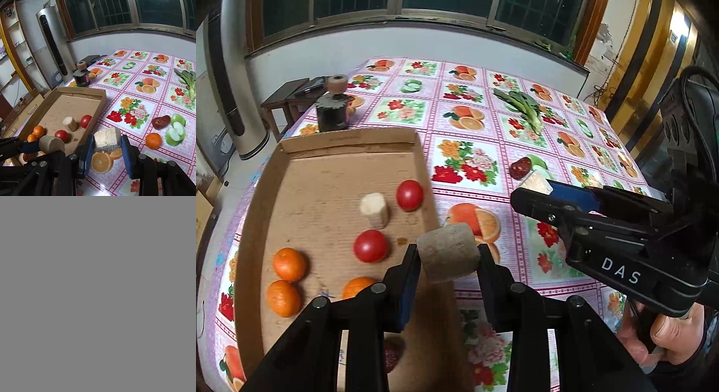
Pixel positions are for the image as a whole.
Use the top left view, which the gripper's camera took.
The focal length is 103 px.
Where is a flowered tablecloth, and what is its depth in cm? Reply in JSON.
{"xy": [137, 90], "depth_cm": 30.2}
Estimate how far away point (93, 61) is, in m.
1.294
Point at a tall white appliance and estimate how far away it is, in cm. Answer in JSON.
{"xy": [51, 43], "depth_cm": 127.4}
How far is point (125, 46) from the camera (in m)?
1.179
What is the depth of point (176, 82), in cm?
29.1
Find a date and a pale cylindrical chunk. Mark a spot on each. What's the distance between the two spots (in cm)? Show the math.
Date: at (160, 122), depth ≈ 18.7 cm
Pale cylindrical chunk: at (107, 139), depth ≈ 10.6 cm
Difference in the image plane ≈ 11.0 cm
Depth difference = 18.7 − 10.6 = 8.1 cm
Total distance = √(difference in the image plane² + depth difference²) = √(11.0² + 8.1²) = 13.7 cm
